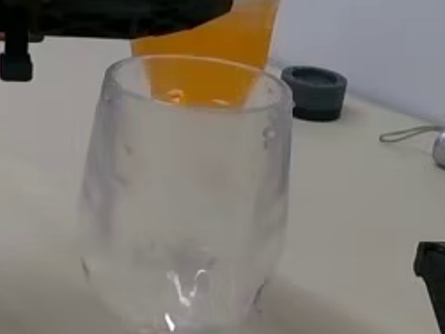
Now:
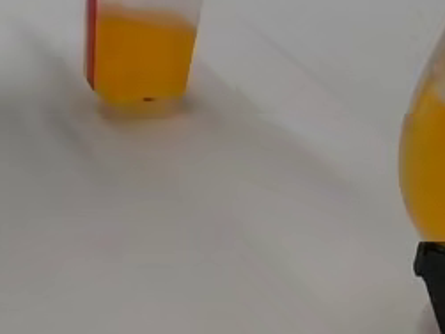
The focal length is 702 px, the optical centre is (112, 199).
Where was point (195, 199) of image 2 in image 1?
out of view
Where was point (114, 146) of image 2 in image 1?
out of view
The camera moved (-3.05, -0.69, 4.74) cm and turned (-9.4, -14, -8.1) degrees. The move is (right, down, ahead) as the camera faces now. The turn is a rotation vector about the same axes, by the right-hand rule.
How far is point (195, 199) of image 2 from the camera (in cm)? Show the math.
Match in image 1: out of view, so can't triangulate
Depth ≈ 35.3 cm
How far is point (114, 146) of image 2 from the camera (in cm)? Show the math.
Match in image 1: out of view, so can't triangulate
Depth ≈ 38.6 cm
